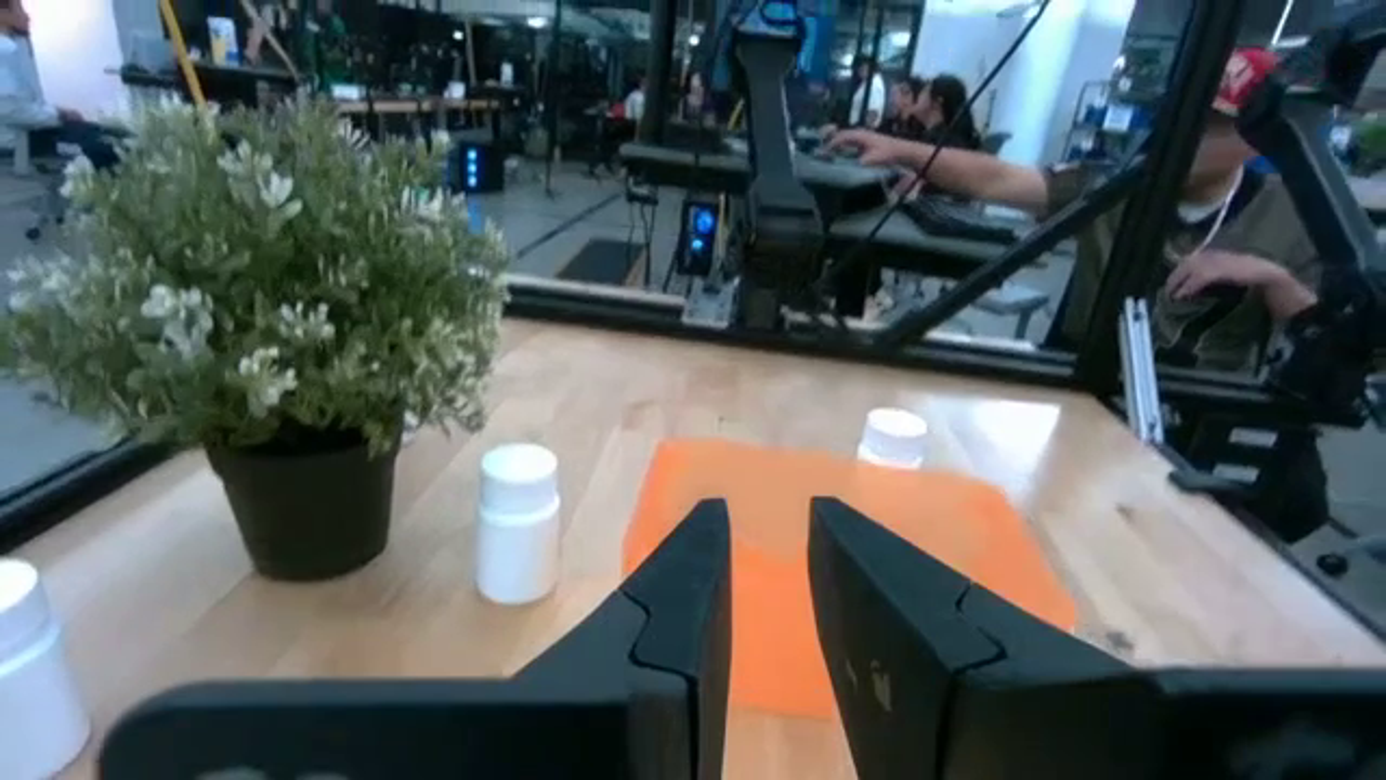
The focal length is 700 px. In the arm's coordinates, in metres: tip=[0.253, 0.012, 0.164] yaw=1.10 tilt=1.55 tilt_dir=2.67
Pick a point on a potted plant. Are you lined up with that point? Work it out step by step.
Potted plant: pixel (267, 317)
Where the gripper would land if lowered vertically: below the picture
Gap right in the picture ~ -0.162 m
Gap up in the picture ~ 0.145 m
Picture right, in the arm's axes = (cos(yaw), sin(yaw)) = (cos(1.10), sin(1.10)) = (0.454, 0.891)
Picture up, in the arm's axes = (-sin(yaw), cos(yaw)) = (-0.891, 0.454)
Move = gap right * picture right + gap up * picture up = -0.162 * (0.454, 0.891) + 0.145 * (-0.891, 0.454) = (-0.203, -0.079) m
Target = tip + move = (0.253, 0.012) + (-0.203, -0.079) = (0.050, -0.067) m
Length of the move = sqrt((-0.203)**2 + (-0.079)**2) = 0.218 m
Lined up (within 0.02 m)? 0.218 >= 0.02, so no
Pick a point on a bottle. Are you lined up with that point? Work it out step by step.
Bottle: pixel (516, 512)
Where the gripper would land if lowered vertically: below the picture
Gap right in the picture ~ -0.081 m
Gap up in the picture ~ 0.181 m
Picture right, in the arm's axes = (cos(yaw), sin(yaw)) = (cos(1.10), sin(1.10)) = (0.454, 0.891)
Picture up, in the arm's axes = (-sin(yaw), cos(yaw)) = (-0.891, 0.454)
Move = gap right * picture right + gap up * picture up = -0.081 * (0.454, 0.891) + 0.181 * (-0.891, 0.454) = (-0.198, 0.010) m
Target = tip + move = (0.253, 0.012) + (-0.198, 0.010) = (0.055, 0.022) m
Length of the move = sqrt((-0.198)**2 + 0.010**2) = 0.198 m
Lined up (within 0.02 m)? 0.198 >= 0.02, so no
